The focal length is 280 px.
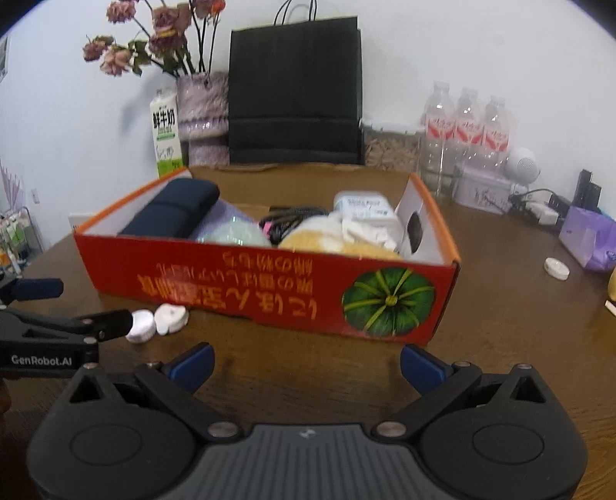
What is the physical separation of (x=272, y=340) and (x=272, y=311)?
0.069 ft

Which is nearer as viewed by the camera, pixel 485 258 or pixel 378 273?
pixel 378 273

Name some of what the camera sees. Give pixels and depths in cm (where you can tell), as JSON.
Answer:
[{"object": "round cap", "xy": [141, 327], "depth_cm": 19.6}, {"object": "white pack", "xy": [366, 210], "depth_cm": 28.9}, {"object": "pale green bag", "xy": [231, 235], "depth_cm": 20.1}, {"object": "purple tissue pack", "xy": [589, 239]}, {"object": "power strip", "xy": [539, 214], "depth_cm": 40.6}, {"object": "red-orange cardboard box", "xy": [270, 285], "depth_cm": 18.5}]

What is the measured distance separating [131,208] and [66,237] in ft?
0.81

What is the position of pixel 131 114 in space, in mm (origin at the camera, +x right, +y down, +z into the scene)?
(-531, -490, 631)

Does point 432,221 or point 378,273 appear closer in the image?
point 378,273

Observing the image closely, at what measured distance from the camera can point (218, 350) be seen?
0.19 metres

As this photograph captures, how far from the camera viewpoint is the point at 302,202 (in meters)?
0.39

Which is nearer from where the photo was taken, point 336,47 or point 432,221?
point 432,221

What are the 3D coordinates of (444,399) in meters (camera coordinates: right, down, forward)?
(0.036, 0.032, 0.065)

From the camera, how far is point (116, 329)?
0.500ft

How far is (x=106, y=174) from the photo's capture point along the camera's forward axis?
77.2 cm

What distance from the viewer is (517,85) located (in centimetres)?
37.6

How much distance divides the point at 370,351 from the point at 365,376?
22 mm

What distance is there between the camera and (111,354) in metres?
0.18

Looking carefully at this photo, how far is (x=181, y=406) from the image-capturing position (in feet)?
0.20

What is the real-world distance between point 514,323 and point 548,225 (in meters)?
0.38

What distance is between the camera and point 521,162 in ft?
1.38
